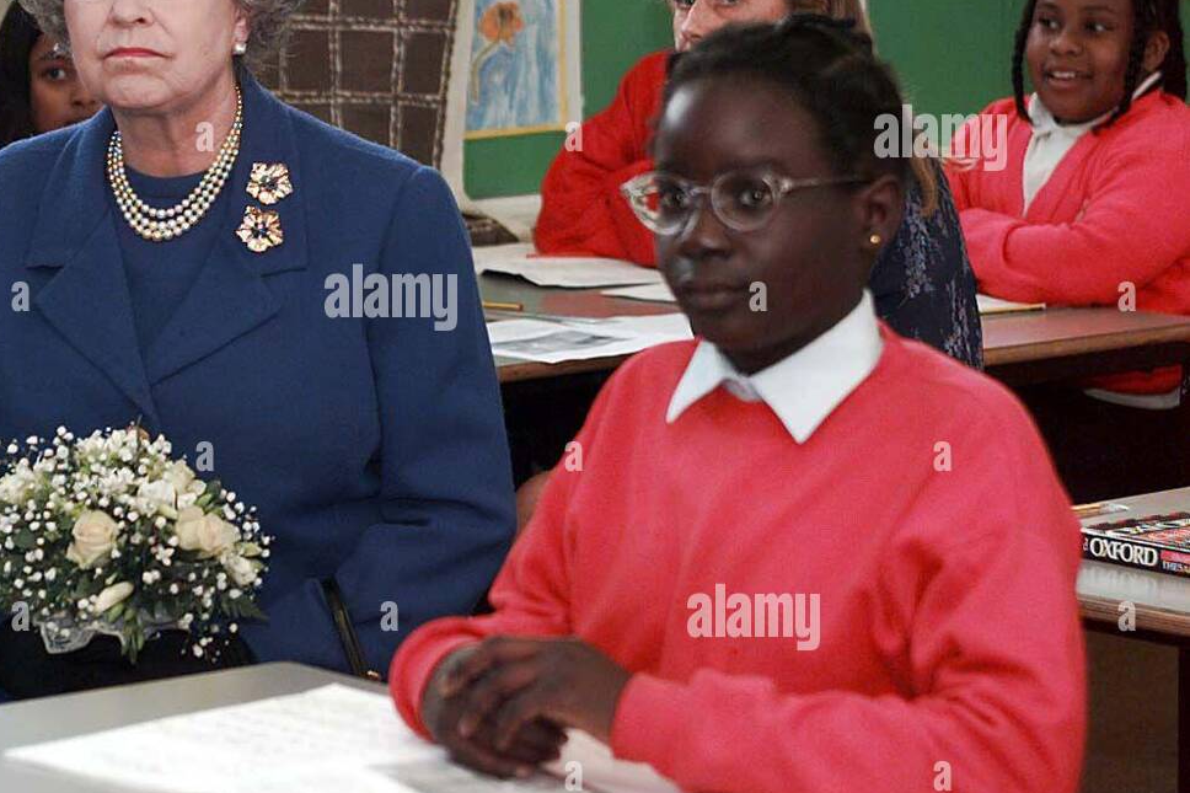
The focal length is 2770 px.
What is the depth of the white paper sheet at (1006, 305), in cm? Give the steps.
Opposite edges: (976, 300), (1043, 309)
Real span ≈ 12.8 cm
Span in the image = √((1043 - 976)² + (309 - 300)²) = 68 px
Depth = focal length · real span / span in the image = 2770 · 12.8 / 68 = 521.4 cm
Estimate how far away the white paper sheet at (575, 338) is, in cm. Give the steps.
Opposite edges: (489, 342), (689, 336)
Real span ≈ 35.0 cm
Span in the image = √((689 - 489)² + (342 - 336)²) = 200 px
Depth = focal length · real span / span in the image = 2770 · 35.0 / 200 = 484.8 cm
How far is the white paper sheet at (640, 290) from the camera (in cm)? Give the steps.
Opposite edges: (602, 294), (675, 301)
Real span ≈ 14.2 cm
Span in the image = √((675 - 602)² + (301 - 294)²) = 73 px
Depth = focal length · real span / span in the image = 2770 · 14.2 / 73 = 538.8 cm
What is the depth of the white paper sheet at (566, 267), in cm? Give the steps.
Opposite edges: (474, 250), (657, 283)
Real span ≈ 37.9 cm
Span in the image = √((657 - 474)² + (283 - 250)²) = 186 px
Depth = focal length · real span / span in the image = 2770 · 37.9 / 186 = 564.4 cm
